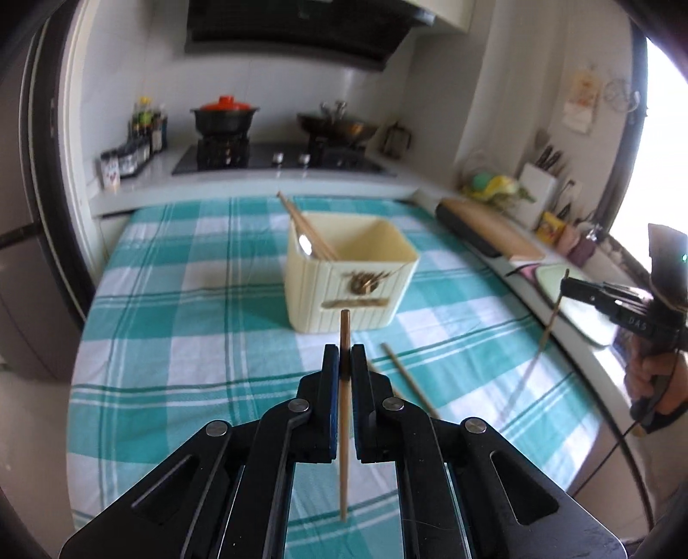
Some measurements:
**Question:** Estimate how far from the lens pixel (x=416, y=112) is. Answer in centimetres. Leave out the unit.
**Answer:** 105.3

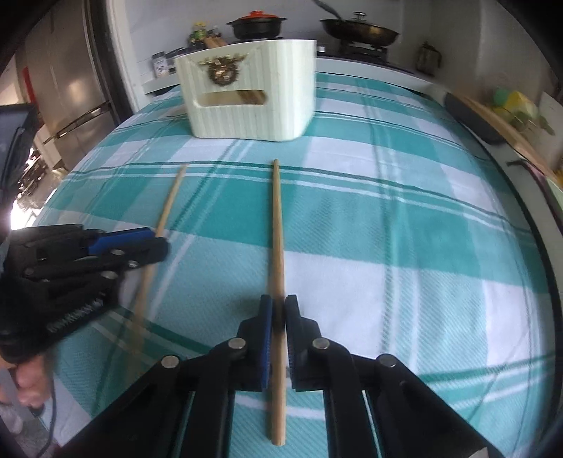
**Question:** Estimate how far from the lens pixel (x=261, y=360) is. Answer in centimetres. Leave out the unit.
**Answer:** 7.0

